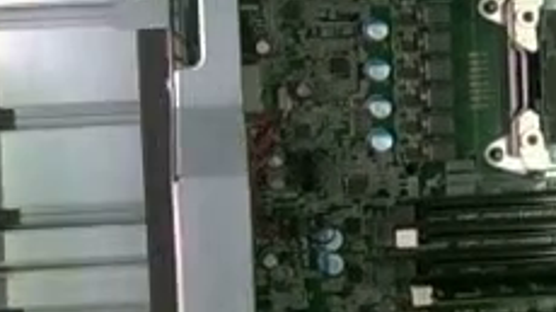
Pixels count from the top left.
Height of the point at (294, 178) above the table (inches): 0.8
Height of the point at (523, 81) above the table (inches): 0.7
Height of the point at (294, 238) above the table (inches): 0.7
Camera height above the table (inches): 14.8
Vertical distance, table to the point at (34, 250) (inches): 0.0
